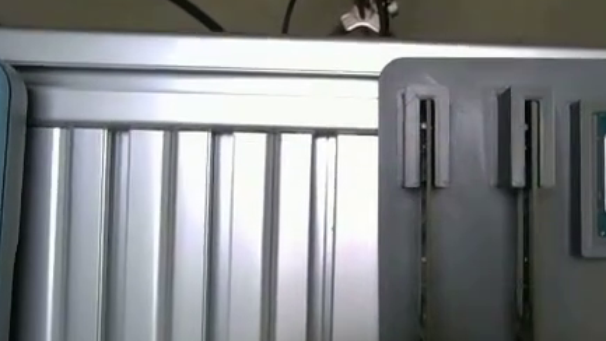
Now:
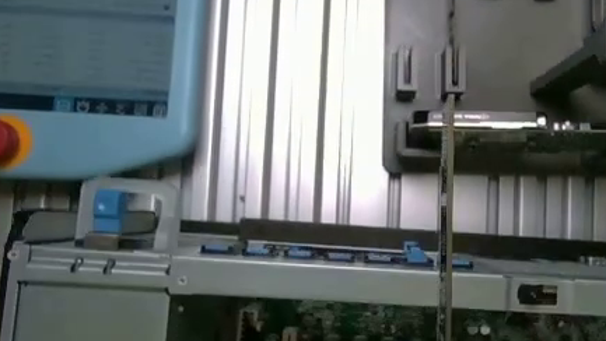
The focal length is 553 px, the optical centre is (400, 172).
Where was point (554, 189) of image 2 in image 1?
out of view
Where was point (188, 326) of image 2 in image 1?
out of view
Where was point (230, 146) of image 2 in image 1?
out of view
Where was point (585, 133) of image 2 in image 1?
out of view
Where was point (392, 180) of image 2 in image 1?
out of view
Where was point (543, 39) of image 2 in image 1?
out of view
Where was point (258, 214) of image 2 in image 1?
out of view
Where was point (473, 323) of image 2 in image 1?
out of view
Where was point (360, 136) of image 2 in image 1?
out of view
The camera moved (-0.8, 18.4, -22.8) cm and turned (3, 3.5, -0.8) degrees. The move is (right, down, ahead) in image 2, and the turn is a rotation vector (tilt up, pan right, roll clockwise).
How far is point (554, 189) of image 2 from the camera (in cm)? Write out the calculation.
In image 1: out of view, so can't triangulate
Depth by eye: about 44.7 cm
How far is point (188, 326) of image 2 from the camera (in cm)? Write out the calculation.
In image 1: out of view, so can't triangulate
Depth by eye: about 28.6 cm
